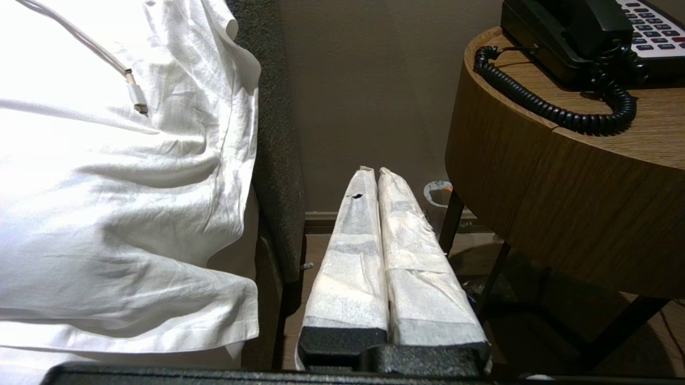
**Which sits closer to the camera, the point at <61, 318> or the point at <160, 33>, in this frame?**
The point at <61, 318>.

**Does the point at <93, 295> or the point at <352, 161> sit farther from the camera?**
The point at <352, 161>.

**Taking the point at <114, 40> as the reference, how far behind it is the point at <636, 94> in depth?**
5.9 cm.

